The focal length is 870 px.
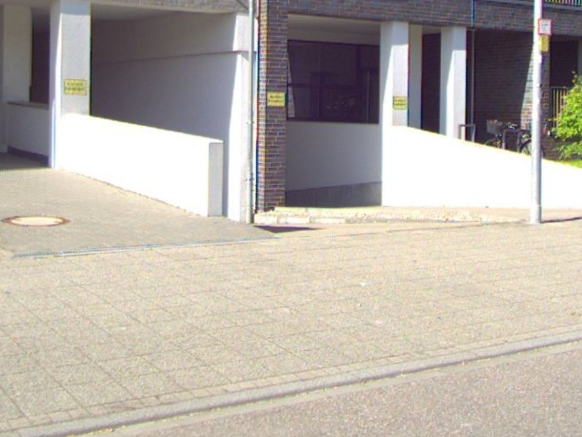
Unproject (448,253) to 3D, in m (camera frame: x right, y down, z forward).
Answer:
(1.53, 0.31, 8.71)

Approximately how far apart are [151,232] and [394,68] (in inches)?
407

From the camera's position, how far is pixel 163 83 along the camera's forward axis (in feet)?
62.0

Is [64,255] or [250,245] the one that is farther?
[250,245]

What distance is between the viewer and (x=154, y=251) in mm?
8138

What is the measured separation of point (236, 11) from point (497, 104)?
26.3ft

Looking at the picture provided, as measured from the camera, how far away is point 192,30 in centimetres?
1743

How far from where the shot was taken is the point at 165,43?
18.4m

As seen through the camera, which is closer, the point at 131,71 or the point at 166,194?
the point at 166,194

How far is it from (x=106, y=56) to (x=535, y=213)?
1293cm

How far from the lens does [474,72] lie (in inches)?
863

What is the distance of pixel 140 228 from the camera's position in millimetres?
9341

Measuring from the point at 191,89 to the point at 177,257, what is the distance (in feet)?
33.9

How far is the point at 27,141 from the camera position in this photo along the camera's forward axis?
1602 centimetres

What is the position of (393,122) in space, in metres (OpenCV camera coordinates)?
(2.10, -1.94, 18.07)

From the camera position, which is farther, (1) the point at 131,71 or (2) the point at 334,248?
(1) the point at 131,71

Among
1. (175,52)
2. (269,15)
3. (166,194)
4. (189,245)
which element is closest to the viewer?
(189,245)

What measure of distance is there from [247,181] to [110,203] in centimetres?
613

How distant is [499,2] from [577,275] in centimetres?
1303

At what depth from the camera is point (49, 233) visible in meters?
8.82

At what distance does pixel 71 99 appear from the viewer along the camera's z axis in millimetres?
14628

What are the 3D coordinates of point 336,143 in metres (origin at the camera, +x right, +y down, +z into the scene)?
(1.02, -1.65, 19.68)

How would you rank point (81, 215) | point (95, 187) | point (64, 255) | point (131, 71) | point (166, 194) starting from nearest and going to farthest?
1. point (64, 255)
2. point (81, 215)
3. point (166, 194)
4. point (95, 187)
5. point (131, 71)
